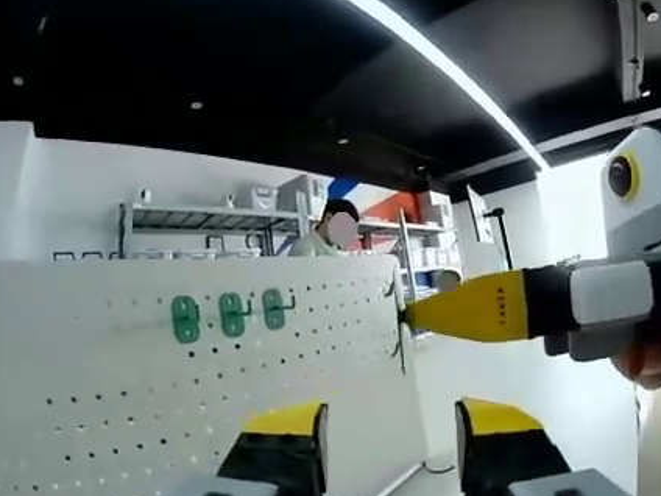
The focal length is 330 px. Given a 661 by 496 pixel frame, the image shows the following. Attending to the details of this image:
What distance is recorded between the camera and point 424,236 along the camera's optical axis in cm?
462.9

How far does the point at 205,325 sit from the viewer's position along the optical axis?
29.9 centimetres

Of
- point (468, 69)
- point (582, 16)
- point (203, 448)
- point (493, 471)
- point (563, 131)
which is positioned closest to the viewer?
point (493, 471)

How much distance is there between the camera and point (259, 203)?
110.99 inches

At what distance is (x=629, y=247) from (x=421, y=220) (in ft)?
16.434

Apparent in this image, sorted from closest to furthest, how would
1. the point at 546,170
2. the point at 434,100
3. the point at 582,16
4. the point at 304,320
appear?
the point at 304,320 → the point at 582,16 → the point at 434,100 → the point at 546,170

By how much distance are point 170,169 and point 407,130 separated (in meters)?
2.603

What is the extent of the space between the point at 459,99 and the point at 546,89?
3.721 ft

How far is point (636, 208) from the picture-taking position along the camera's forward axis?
105 mm

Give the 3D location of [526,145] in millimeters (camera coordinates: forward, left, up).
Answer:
(3695, -2560, 1395)

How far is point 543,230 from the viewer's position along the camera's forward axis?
180.74 inches

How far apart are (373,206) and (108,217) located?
136.67 inches

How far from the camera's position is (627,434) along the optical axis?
0.978 feet

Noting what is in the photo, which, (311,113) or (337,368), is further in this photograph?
(311,113)

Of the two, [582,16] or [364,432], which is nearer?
[364,432]

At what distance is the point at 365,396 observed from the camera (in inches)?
16.46

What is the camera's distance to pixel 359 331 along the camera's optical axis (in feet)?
1.431

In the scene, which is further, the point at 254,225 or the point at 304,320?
the point at 254,225

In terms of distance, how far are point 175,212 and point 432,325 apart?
2.478 metres

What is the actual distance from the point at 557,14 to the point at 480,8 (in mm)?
746

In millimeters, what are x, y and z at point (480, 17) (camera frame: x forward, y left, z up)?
(1949, -1098, 1849)

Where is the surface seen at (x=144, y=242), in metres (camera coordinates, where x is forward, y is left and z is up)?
(2.447, 1.570, 0.045)

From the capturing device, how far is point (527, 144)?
3.631 meters
